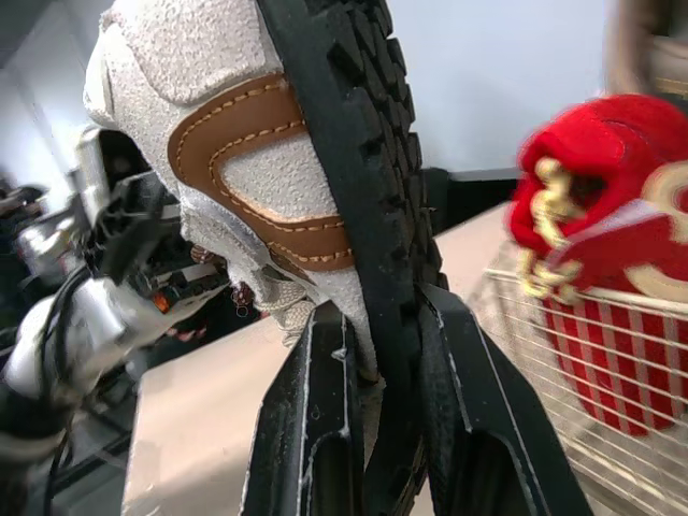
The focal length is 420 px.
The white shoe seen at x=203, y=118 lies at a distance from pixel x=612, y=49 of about 22.1 centimetres.
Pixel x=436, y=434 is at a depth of 6.8 centimetres.
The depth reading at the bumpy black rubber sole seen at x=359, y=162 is 7.0 centimetres.
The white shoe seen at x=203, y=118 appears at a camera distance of 7.4 centimetres.
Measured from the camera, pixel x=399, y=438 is 9.1 centimetres away.
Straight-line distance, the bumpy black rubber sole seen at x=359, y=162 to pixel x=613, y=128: 13.5 centimetres.
